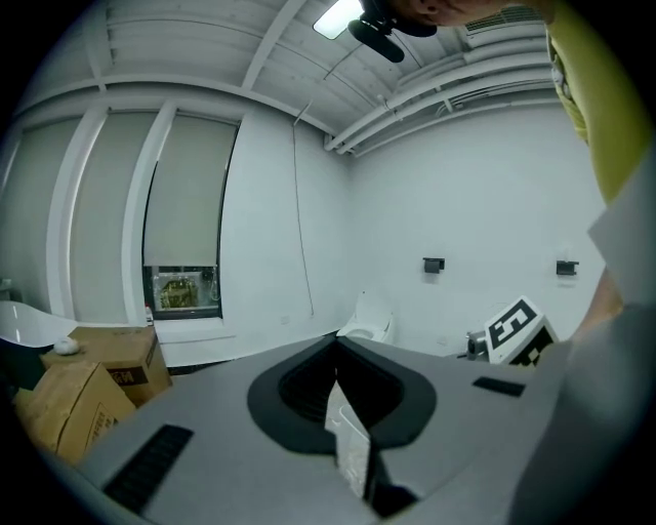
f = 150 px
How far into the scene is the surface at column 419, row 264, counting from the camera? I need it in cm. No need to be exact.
I'd estimate 138cm.
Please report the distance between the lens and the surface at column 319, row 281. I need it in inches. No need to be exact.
Estimated at 70in.
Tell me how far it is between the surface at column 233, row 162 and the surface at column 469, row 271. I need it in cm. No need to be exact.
approx 229cm
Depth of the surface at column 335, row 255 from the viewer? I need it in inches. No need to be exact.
Its depth is about 76in.
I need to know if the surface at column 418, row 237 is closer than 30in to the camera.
No
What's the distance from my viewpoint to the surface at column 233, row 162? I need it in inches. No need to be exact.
Close to 45in.
